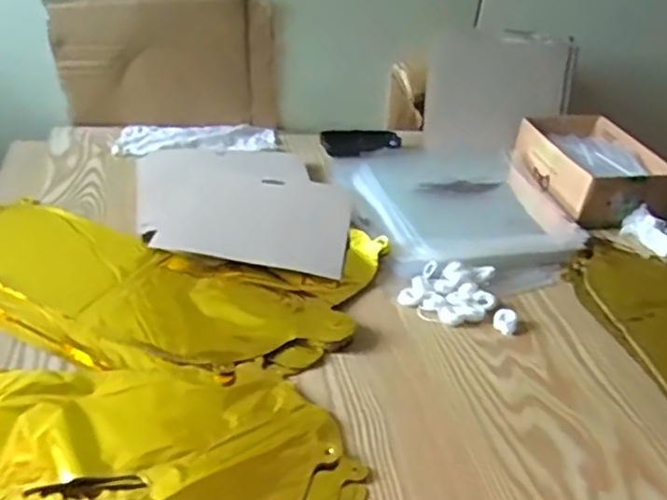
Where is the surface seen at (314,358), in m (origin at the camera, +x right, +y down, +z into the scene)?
(-0.016, 0.093, 0.535)

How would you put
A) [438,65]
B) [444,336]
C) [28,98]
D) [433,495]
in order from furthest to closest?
[438,65], [28,98], [444,336], [433,495]

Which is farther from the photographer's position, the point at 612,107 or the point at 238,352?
the point at 612,107

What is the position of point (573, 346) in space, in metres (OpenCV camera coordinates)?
(0.227, 0.092, 0.593)

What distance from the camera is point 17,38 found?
0.82m

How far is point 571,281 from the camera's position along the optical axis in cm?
68.4

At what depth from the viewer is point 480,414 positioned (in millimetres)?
506

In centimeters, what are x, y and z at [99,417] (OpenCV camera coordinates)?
(-17.2, 12.3, 45.9)

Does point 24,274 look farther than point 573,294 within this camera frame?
No

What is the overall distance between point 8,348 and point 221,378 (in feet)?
0.59

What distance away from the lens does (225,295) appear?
0.59 m

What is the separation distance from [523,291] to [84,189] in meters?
0.52

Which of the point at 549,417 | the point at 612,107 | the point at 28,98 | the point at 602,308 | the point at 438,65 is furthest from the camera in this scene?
the point at 612,107

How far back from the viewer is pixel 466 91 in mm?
1088

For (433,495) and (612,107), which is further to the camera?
(612,107)

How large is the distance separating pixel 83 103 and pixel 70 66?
0.05 m

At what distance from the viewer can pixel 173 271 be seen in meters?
0.62

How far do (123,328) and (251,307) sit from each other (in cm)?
11.4

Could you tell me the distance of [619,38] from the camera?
4.242 ft

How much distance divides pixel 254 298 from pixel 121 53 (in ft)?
1.42

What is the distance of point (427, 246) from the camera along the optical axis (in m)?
0.65

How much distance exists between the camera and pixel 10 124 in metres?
0.87

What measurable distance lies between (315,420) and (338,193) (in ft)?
1.15
